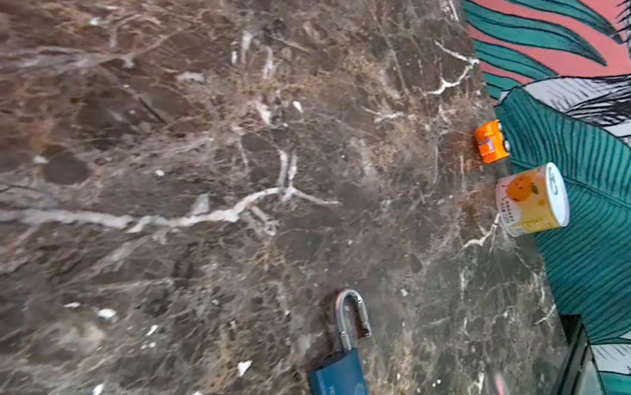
<question>Which is farther away in this picture, the spot at (x=115, y=37) or the spot at (x=405, y=370)?</question>
<answer>The spot at (x=405, y=370).</answer>
<question>Which is farther away in this picture, the spot at (x=305, y=60) or the spot at (x=86, y=363)?</question>
<answer>The spot at (x=305, y=60).</answer>
<question>Which is farther away in this picture, the spot at (x=21, y=393) or the spot at (x=592, y=201)?</question>
<answer>The spot at (x=592, y=201).</answer>
<question>Is the spot at (x=580, y=302) at less than 29 centimetres from the camera?</question>
<answer>No.</answer>
